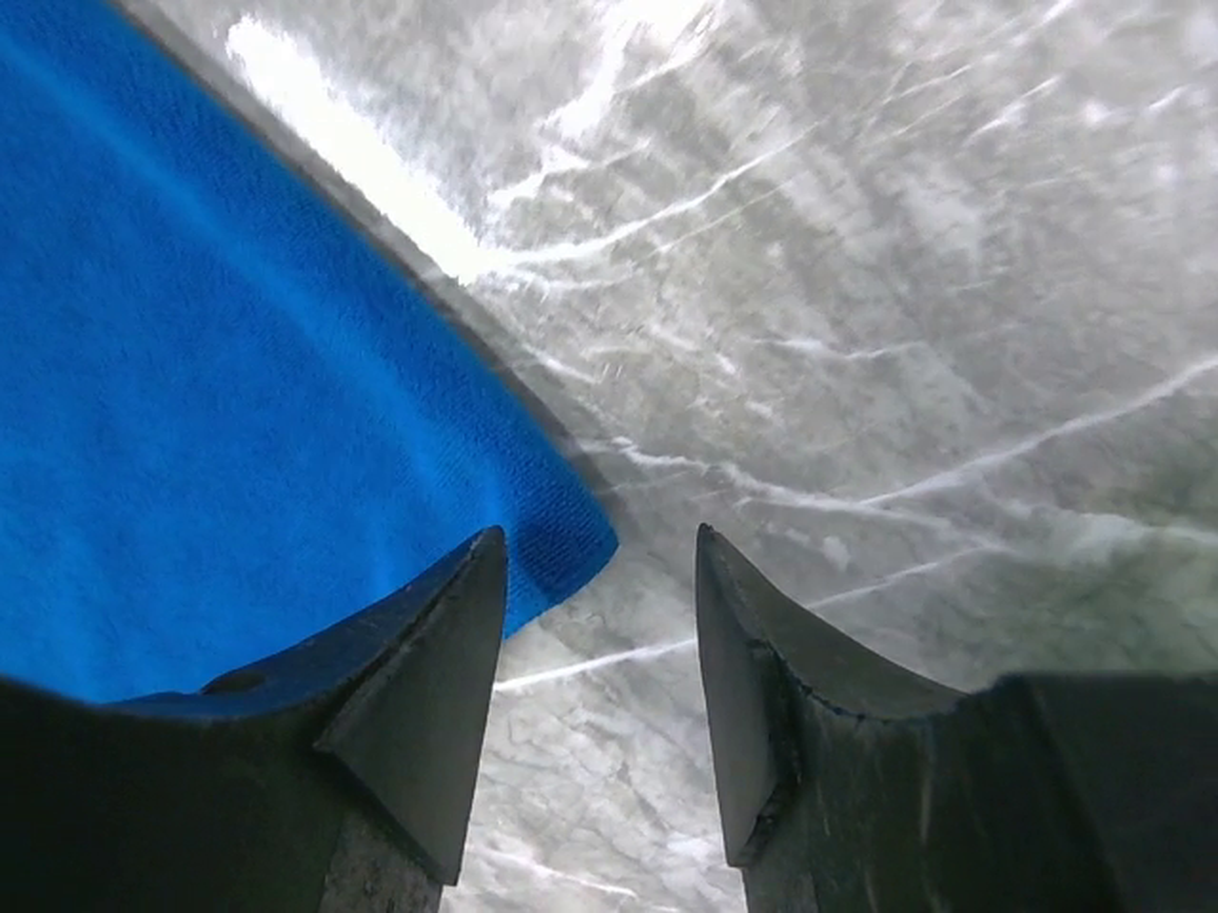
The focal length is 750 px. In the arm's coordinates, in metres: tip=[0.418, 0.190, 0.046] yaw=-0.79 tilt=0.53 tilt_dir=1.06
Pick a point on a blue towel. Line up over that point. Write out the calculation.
Blue towel: pixel (252, 432)
Spot straight below the gripper: (622, 485)
Error right in the image ≈ -0.090 m
Error up in the image ≈ 0.010 m
Image right, in the arm's axes = (cos(yaw), sin(yaw)) = (cos(-0.79), sin(-0.79)) = (0.704, -0.710)
Image up, in the arm's axes = (-sin(yaw), cos(yaw)) = (0.710, 0.704)
Move = error right * image right + error up * image up = -0.090 * (0.704, -0.710) + 0.010 * (0.710, 0.704) = (-0.056, 0.071) m
New position = tip + move = (0.418, 0.190) + (-0.056, 0.071) = (0.362, 0.261) m
Length of the move = sqrt((-0.056)^2 + 0.071^2) = 0.090 m
Lined up to begin with (within 0.02 m)? 0.090 >= 0.02, so no
